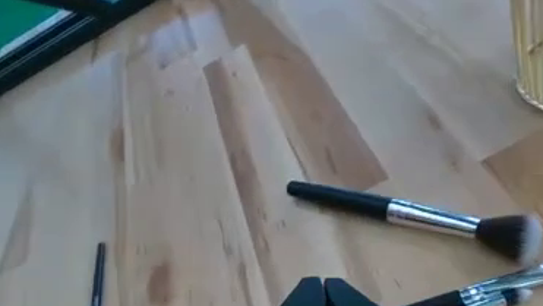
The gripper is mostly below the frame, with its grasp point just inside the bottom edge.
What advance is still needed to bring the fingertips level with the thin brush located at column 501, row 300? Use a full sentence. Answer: Along the gripper's pointing direction, the thin brush located at column 501, row 300 lies ahead of the fingertips by 0.08 metres.
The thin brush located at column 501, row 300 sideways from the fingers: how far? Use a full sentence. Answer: The off-center distance of the thin brush located at column 501, row 300 from the gripper centerline is 0.08 metres right.
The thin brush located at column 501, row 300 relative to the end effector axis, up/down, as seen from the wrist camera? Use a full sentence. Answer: In the wrist view, the vertical jog that puts the tool tip in line with the thin brush located at column 501, row 300 is 0.05 metres down.
